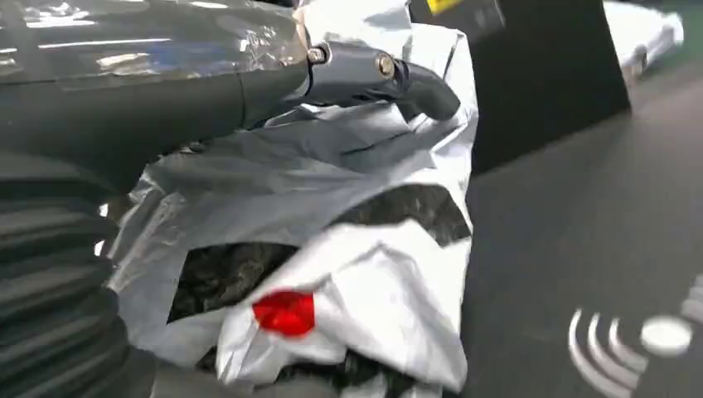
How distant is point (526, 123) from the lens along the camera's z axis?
224 millimetres

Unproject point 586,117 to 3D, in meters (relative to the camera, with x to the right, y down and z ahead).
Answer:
(0.142, -0.051, 0.216)

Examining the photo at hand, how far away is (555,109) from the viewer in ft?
0.714

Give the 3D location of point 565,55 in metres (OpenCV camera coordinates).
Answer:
(0.121, -0.084, 0.203)

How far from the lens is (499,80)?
8.49 inches

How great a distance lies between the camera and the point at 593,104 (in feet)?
0.697

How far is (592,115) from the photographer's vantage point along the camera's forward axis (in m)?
0.216

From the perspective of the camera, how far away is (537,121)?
0.730 ft

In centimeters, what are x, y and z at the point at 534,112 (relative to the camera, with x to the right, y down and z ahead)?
(11.1, -5.5, 22.0)

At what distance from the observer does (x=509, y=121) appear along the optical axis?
0.225 metres

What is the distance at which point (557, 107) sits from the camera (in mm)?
217

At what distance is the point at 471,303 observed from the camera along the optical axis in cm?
15.8
